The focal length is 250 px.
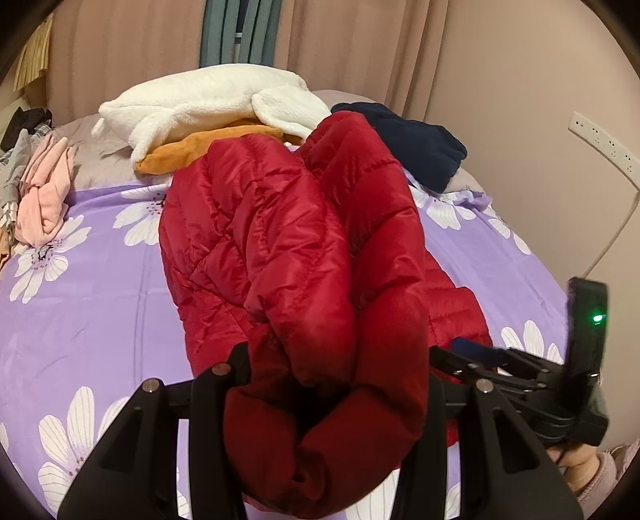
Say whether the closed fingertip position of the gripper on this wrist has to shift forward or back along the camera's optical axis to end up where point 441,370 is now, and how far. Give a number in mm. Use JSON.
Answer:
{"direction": "forward", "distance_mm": 29}

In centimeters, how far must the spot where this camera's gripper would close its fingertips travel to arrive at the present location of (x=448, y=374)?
11.1

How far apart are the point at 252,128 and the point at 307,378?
0.465 meters

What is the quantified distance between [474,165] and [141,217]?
1.324 metres

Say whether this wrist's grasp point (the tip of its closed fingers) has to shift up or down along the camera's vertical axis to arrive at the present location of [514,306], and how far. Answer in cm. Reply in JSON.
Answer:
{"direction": "down", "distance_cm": 4.3}

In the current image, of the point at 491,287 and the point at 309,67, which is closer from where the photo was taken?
the point at 491,287

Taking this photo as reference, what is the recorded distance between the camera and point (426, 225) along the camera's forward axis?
17.54 inches

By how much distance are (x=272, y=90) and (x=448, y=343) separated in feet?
1.805

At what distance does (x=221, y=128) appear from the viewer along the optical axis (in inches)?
16.35

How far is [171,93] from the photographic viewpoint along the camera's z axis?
32.6 cm

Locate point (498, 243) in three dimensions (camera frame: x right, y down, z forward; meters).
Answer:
(0.400, -0.041, 0.450)

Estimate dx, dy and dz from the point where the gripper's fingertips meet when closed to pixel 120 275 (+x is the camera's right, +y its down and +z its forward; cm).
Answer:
(-29.4, -1.4, 14.0)

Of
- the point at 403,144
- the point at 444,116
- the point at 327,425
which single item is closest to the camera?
the point at 327,425

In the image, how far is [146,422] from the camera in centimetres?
4.7

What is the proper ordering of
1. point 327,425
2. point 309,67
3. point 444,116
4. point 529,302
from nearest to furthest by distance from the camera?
point 327,425 < point 529,302 < point 309,67 < point 444,116

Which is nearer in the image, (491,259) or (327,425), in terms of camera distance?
(327,425)

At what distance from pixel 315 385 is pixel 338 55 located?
1.358 meters

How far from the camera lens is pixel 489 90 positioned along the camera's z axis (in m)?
0.749

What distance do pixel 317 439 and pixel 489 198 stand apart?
0.715m

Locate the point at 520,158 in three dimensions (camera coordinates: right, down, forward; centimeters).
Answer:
(85.2, -44.3, 72.3)

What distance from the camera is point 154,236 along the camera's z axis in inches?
13.15

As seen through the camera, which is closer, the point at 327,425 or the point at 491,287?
the point at 327,425

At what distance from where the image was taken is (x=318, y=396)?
0.249 ft

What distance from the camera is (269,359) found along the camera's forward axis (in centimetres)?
7.5

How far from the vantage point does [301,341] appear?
71mm

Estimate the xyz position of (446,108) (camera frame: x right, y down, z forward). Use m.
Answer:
(0.709, -0.870, 1.063)

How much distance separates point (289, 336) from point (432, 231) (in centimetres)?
43.4
